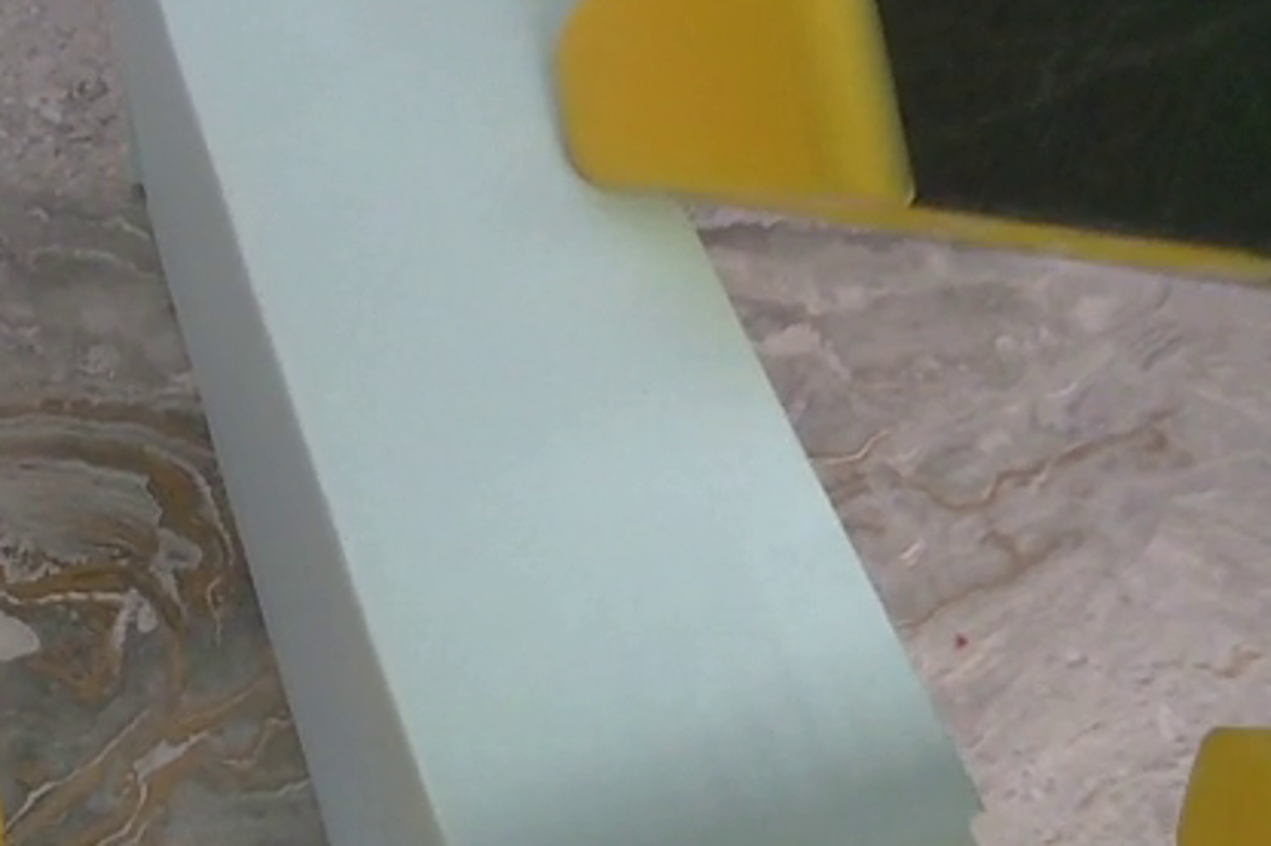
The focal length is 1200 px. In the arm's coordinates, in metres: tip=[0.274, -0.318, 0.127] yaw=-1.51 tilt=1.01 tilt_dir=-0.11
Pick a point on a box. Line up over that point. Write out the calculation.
Box: pixel (493, 407)
Where the gripper would land: (582, 799)
Offset right in the picture ≈ -0.009 m
Offset up in the picture ≈ 0.032 m
Picture right, in the arm's axes = (cos(yaw), sin(yaw)) = (cos(-1.51), sin(-1.51)) = (0.061, -0.998)
Picture up, in the arm's axes = (-sin(yaw), cos(yaw)) = (0.998, 0.061)
Move = offset right · picture right + offset up · picture up = -0.009 · (0.061, -0.998) + 0.032 · (0.998, 0.061) = (0.031, 0.011) m
New position = tip + move = (0.274, -0.318) + (0.031, 0.011) = (0.305, -0.307) m
Length of the move = √(0.031² + 0.011²) = 0.033 m
Already lined up (within 0.02 m)? 0.033 ≥ 0.02, so no
